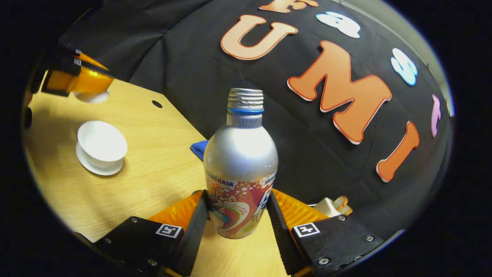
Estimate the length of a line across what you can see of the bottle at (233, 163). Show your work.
Real size ≈ 5.4 cm
Edges: (203, 163), (277, 163)
Size in pixels = 277 - 203 = 74 px
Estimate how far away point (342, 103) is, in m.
0.389
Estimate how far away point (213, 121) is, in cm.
57.7
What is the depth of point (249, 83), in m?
0.515
